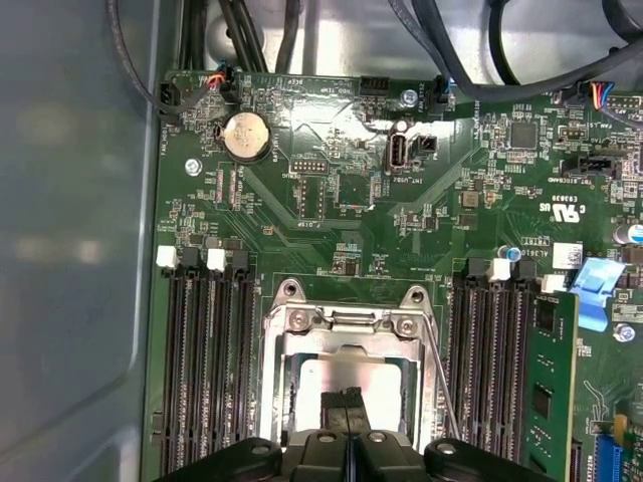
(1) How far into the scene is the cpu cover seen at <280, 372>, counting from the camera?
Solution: It's roughly 17.2 cm from the lens.
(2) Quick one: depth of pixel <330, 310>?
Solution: About 17.1 cm from the camera.
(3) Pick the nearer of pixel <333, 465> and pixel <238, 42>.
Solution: Pretty sure it's pixel <333, 465>.
